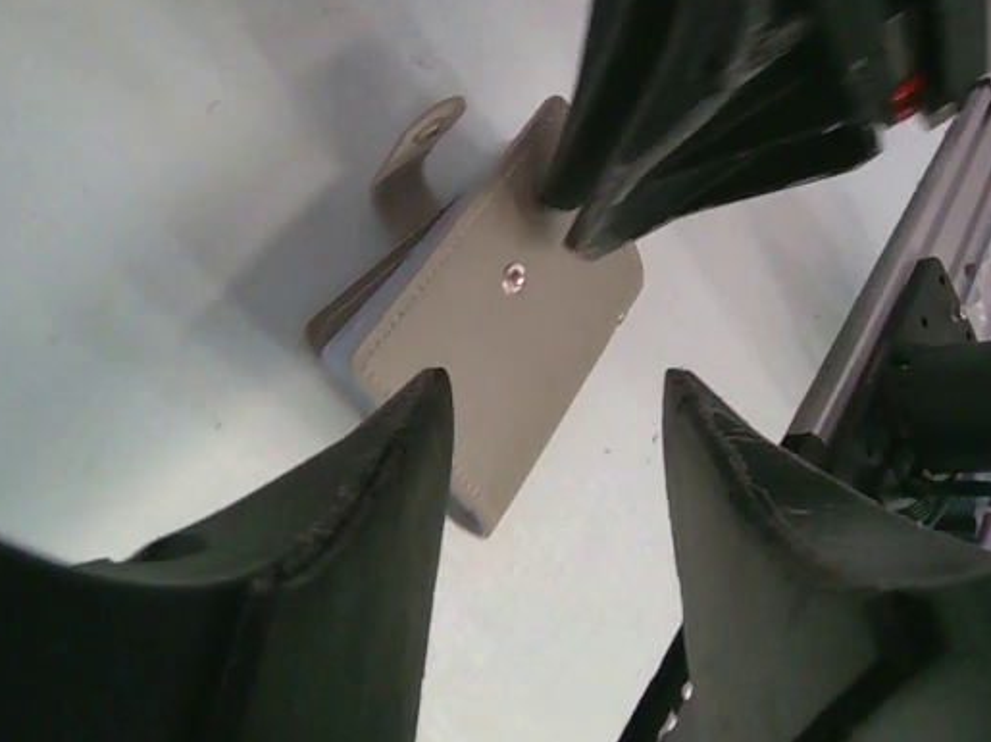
- teleop check: sideways distance from claw to the card holder @ (483, 304) in cm? Answer in a sentence.
- For the fingers to line up with the card holder @ (483, 304), the hand should shift 1.9cm to the left.
- I'd like the distance from the camera to the card holder @ (483, 304). (in cm) Answer in a sentence.
- From where the picture was taken, the card holder @ (483, 304) is about 21.7cm away.
